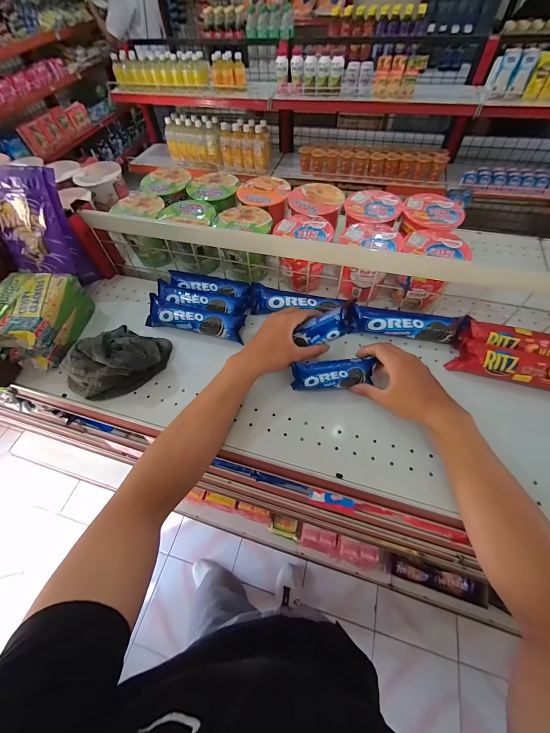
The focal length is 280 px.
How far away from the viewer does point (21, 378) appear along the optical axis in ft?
1.591

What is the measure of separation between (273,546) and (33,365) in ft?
3.476

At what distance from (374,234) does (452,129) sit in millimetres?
1449

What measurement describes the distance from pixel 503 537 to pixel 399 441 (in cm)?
14.3

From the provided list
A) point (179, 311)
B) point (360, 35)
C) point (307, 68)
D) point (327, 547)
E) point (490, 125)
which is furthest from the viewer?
point (490, 125)

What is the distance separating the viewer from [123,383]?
0.449 m

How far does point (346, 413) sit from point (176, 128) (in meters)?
1.762

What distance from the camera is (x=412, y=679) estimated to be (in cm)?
95.4

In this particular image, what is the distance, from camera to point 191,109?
1533 mm

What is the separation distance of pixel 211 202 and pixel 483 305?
0.563 meters

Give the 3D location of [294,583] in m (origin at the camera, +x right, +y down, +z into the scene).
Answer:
(0.078, 0.894, 1.169)

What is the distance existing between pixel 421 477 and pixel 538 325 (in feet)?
1.226

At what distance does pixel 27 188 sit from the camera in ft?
1.612

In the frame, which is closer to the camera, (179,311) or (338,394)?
(338,394)

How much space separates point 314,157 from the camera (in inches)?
54.74

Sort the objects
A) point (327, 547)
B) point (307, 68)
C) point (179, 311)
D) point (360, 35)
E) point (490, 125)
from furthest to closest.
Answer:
point (490, 125) > point (360, 35) > point (307, 68) > point (327, 547) > point (179, 311)

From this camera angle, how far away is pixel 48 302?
0.475m

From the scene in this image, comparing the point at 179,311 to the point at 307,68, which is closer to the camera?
the point at 179,311

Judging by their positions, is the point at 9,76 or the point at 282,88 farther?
the point at 9,76

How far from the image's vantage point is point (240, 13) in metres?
1.414

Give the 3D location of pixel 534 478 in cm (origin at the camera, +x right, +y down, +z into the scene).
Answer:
(34.0, 14.7, 37.1)

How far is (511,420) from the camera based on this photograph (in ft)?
1.358

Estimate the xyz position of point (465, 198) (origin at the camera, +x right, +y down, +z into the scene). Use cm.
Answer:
(89.1, -78.4, 132.4)
